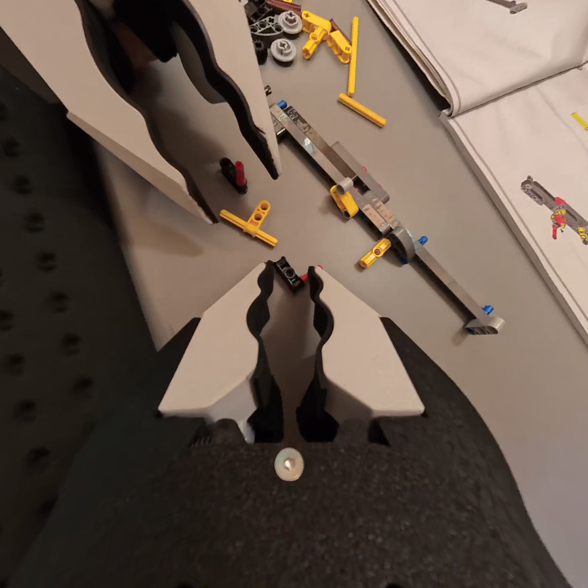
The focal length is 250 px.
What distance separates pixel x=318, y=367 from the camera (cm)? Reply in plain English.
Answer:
That's 7.5 cm.
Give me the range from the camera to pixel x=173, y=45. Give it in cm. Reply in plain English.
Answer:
Looks like 12.7 cm.
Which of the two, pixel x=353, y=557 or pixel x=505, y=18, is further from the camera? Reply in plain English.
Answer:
I think pixel x=505, y=18.
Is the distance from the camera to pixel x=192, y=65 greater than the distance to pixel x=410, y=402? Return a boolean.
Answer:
True
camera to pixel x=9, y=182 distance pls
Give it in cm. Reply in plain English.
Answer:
It's 12.4 cm away.
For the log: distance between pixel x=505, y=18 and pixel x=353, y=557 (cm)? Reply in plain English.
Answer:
35.8 cm or so.
